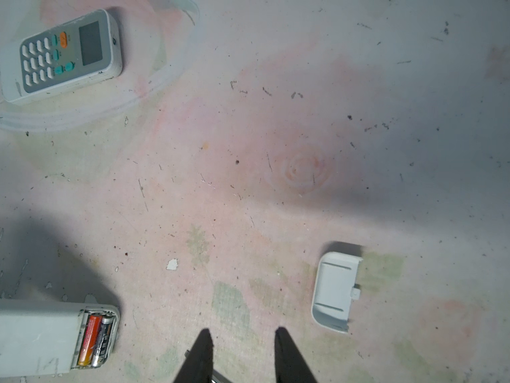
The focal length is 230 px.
Would the loose cover at pixel [336, 291] be in the half of this photo touching the neighbouring image if the neighbour went on the left?
Answer: no
In the camera image, which side of the remote control, left or right, is the one nearer the gripper?
Answer: right
Quick one, camera's view: which side of the remote control is farther from the gripper, right or left?
Answer: left
